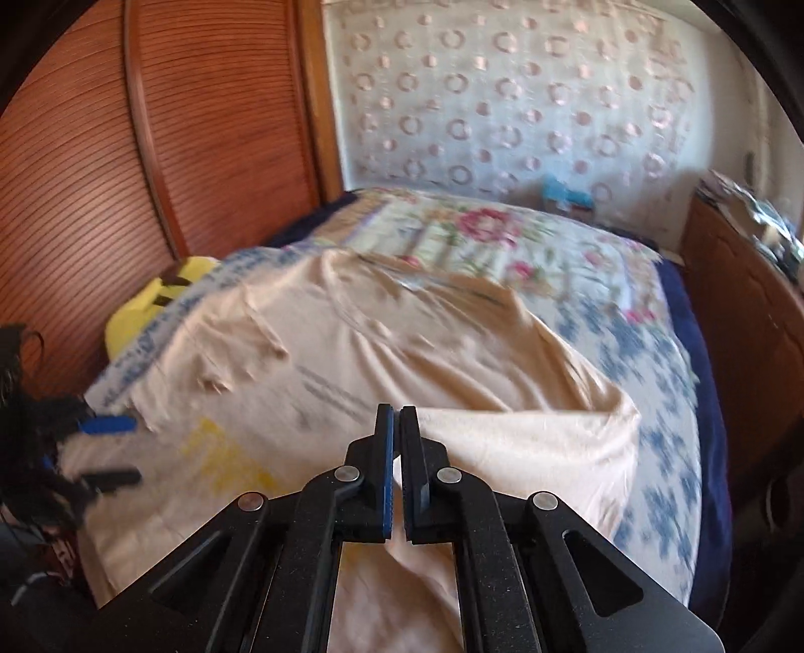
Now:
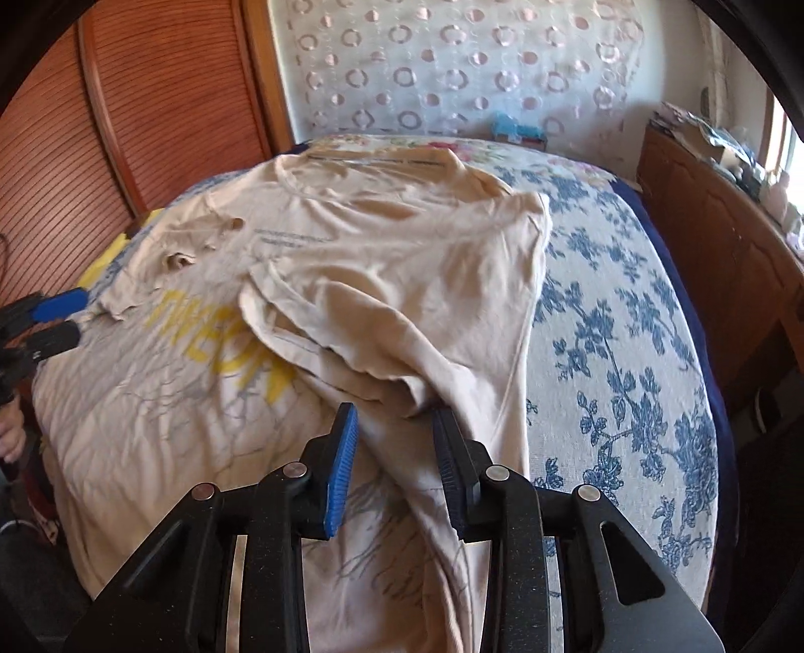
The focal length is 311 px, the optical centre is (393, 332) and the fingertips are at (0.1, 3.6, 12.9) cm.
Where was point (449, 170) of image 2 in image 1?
[511, 316]
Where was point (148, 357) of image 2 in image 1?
[189, 496]
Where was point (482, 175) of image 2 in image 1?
[546, 333]
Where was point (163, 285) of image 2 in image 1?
[199, 407]
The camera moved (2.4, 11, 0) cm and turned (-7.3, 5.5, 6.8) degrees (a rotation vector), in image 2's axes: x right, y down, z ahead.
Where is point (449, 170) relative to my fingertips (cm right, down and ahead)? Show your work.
Same point in image 1: (511, 316)
Lens distortion: too large to triangulate
Estimated depth ≈ 29.0 cm
Right of the camera ≈ 5.9 cm
Down from the camera ≈ -17.1 cm
From the fingertips = (right, down, depth) - fingertips = (5.9, -17.1, 29.0) - (0.1, 3.6, 12.9) = (5.8, -20.7, 16.1) cm
Between the fingers? no
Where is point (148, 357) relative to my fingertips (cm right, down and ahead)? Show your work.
Same point in image 1: (189, 496)
Lens distortion: too large to triangulate
Estimated depth ≈ 18.5 cm
Right of the camera ≈ -19.1 cm
Down from the camera ≈ 1.9 cm
From the fingertips = (right, down, depth) - fingertips = (-19.1, 1.9, 18.5) - (0.1, 3.6, 12.9) = (-19.2, -1.7, 5.6) cm
Between the fingers? no
